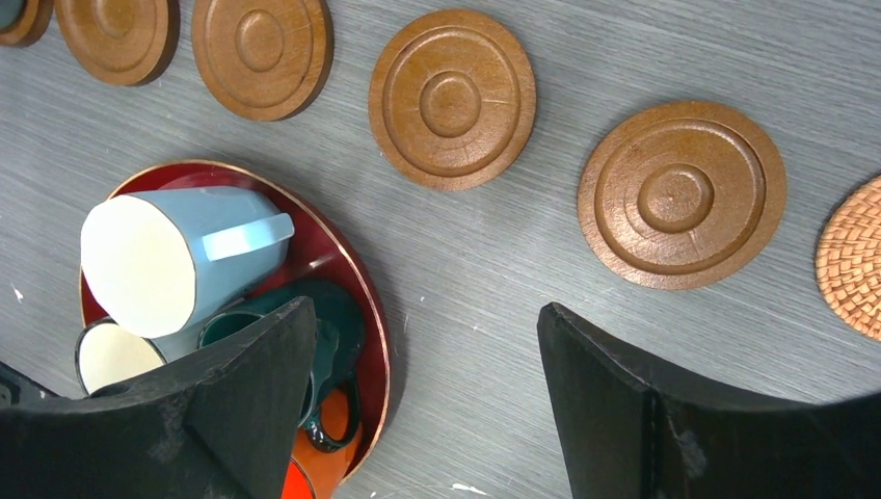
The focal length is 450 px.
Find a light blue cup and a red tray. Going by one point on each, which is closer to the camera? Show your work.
Light blue cup: at (182, 246), depth ≈ 23.8 cm
Red tray: at (322, 257), depth ≈ 34.1 cm
Depths: 23.8 < 34.1
Answer: light blue cup
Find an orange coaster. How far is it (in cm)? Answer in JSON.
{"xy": [261, 41], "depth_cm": 31.2}
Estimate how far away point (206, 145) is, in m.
0.354
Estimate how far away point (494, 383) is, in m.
0.334
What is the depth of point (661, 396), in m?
0.071
